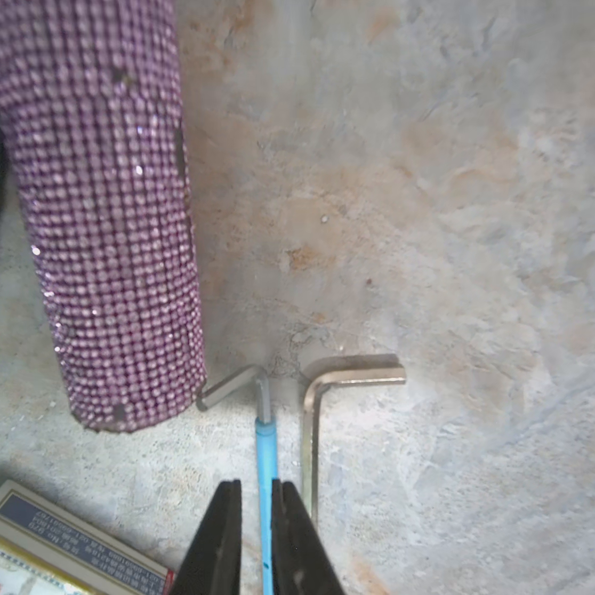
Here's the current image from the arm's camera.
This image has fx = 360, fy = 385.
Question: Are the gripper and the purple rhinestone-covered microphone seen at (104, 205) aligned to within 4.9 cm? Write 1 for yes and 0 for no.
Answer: 0

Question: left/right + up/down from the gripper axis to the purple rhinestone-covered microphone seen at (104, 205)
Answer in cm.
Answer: The gripper should go 3.1 cm left and 6.9 cm up.

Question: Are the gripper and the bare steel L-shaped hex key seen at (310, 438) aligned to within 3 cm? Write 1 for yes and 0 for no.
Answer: 1

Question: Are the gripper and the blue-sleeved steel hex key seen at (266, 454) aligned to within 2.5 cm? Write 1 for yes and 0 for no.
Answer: 1

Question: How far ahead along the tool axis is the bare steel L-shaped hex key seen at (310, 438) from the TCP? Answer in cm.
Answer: Approximately 2.3 cm.

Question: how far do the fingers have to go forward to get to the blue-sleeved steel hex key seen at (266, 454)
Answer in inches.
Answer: 0.8 in from the fingertips.

